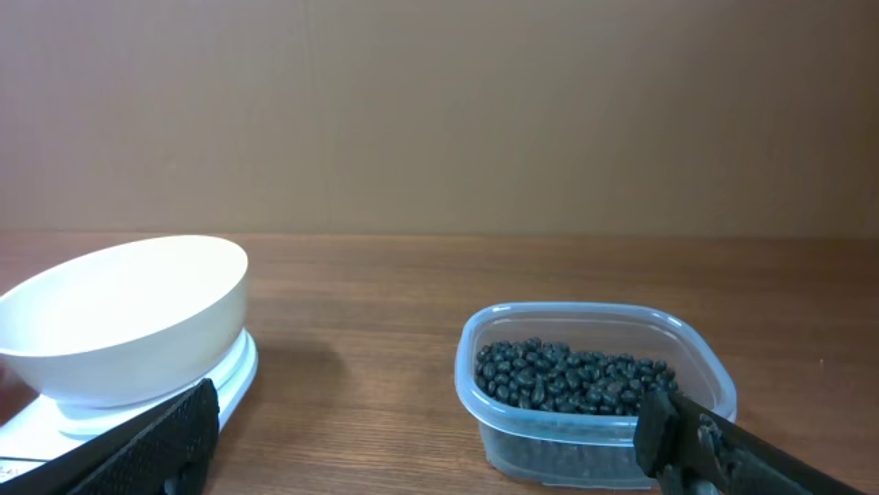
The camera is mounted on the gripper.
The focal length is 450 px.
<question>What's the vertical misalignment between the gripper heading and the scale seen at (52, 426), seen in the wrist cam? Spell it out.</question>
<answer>Down by one hundred seventy-four millimetres</answer>
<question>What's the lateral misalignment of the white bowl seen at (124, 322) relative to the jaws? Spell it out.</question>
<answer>Left by two hundred sixty-four millimetres</answer>
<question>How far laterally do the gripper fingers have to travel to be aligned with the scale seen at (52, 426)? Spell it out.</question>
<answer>Left by two hundred seventy-one millimetres</answer>
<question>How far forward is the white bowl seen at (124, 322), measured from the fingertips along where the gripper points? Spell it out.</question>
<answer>Two hundred thirty-nine millimetres</answer>
